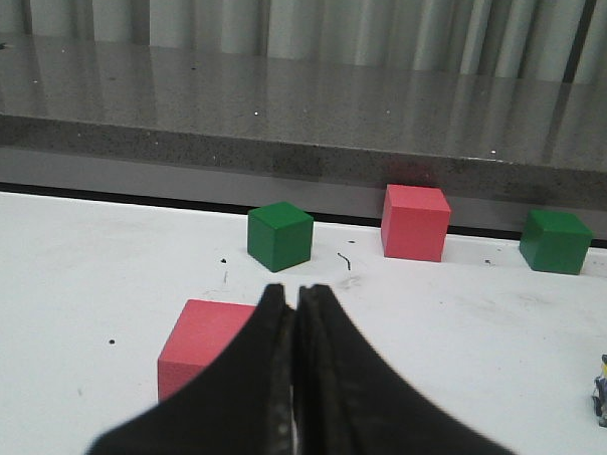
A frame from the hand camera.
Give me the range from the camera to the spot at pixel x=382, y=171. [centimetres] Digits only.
55.5
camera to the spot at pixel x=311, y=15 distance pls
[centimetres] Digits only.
107.1
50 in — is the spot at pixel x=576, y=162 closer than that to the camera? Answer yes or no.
yes
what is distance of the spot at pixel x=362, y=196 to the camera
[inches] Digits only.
22.5
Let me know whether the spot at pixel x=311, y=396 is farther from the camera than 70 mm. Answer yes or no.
yes
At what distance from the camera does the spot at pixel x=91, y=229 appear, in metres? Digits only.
0.531
